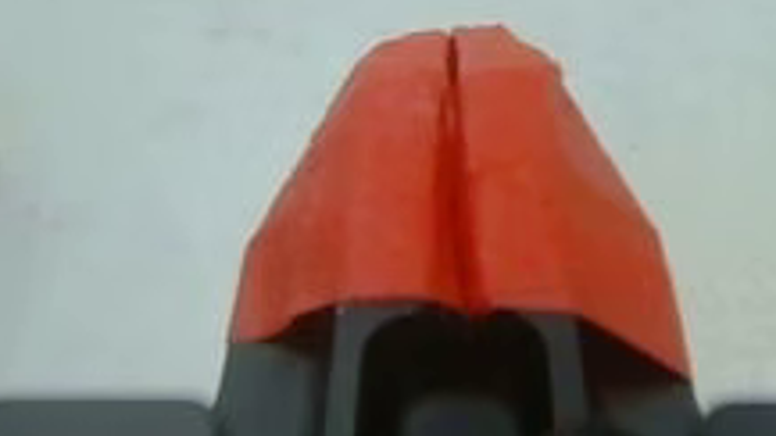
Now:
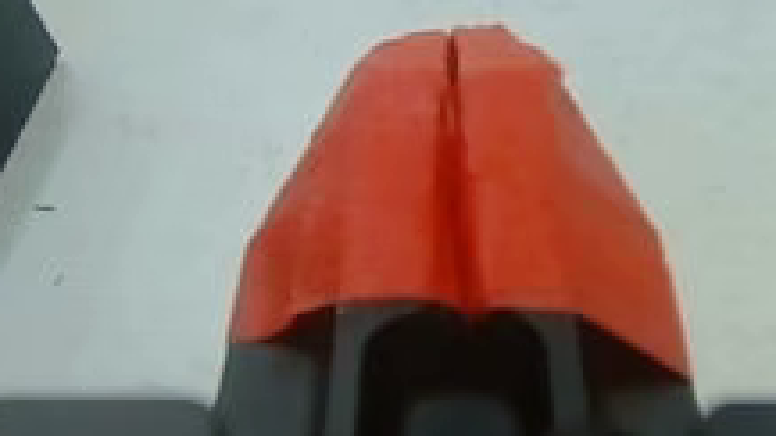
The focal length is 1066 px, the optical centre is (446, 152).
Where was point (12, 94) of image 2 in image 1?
out of view
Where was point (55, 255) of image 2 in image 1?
out of view
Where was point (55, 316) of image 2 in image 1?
out of view
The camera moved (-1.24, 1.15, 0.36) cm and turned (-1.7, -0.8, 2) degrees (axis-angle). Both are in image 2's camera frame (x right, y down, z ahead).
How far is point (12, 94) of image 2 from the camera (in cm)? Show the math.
In image 1: out of view, so can't triangulate
Estimated depth ≈ 16.5 cm
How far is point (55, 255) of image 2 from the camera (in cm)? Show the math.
In image 1: out of view, so can't triangulate
Estimated depth ≈ 15.2 cm
